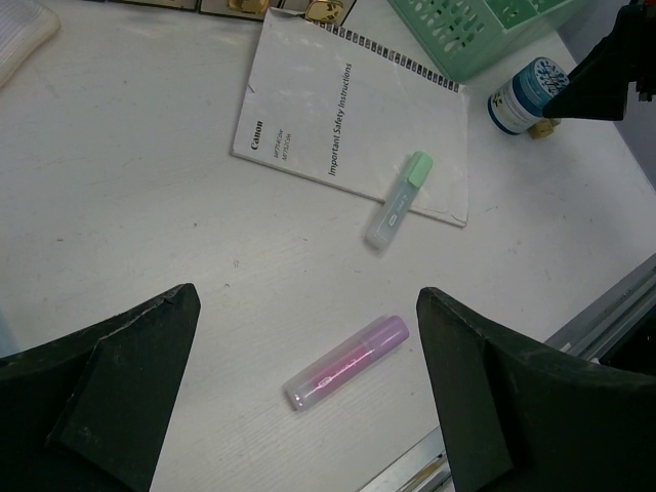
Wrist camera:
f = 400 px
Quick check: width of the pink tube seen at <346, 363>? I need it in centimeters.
2.7 centimeters, roughly.
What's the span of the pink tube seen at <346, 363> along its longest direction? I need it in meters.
That's around 0.119 meters.
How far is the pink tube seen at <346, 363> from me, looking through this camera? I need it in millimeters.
It's about 325 millimeters away.
